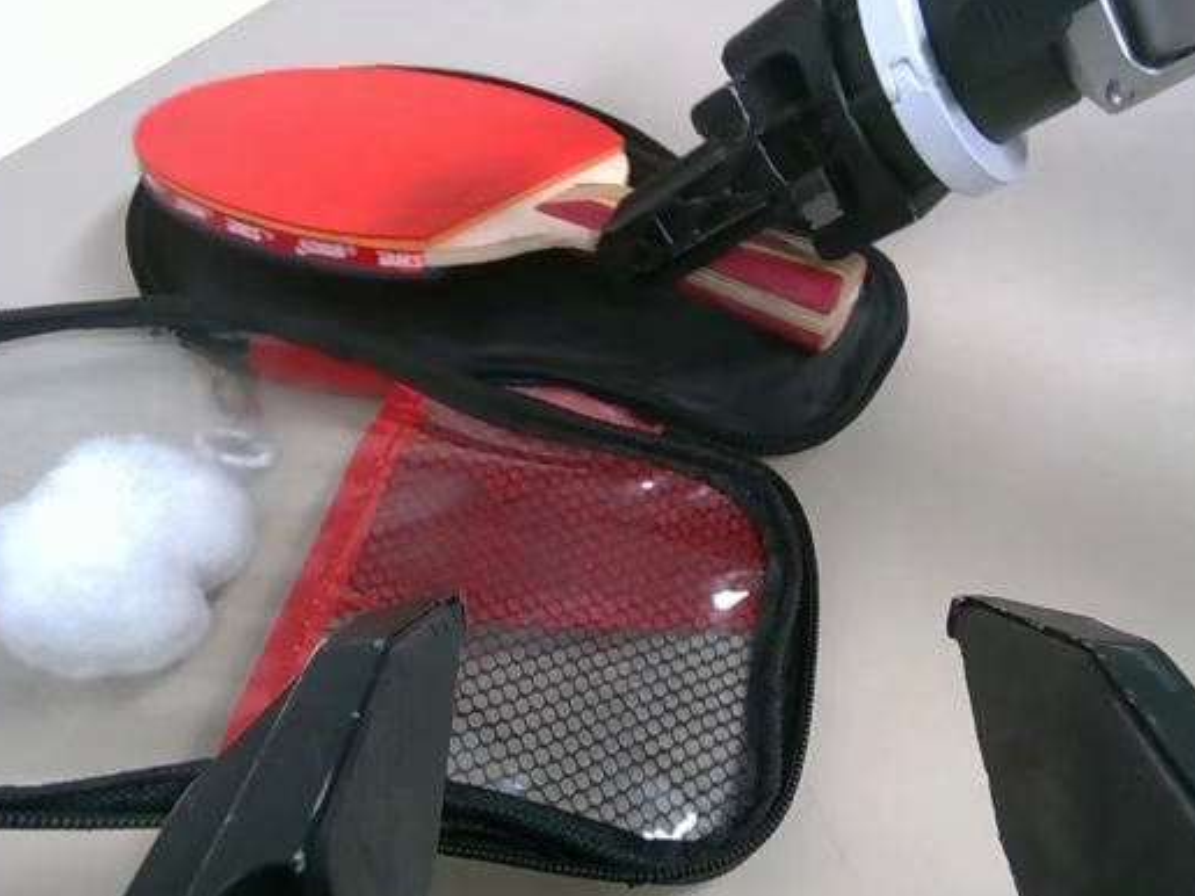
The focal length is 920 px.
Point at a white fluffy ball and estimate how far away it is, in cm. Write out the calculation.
Location: (91, 576)
Opposite edges: (9, 649), (226, 474)
Apparent size = √((226 − 9)² + (649 − 474)²) = 279 px
True size ≈ 6.0 cm
Distance from the camera = focal length × true size ÷ apparent size = 920 × 6.0 ÷ 279 = 19.8 cm
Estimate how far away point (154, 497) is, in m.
0.204
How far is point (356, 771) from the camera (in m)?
0.067
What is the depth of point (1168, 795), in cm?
6.5
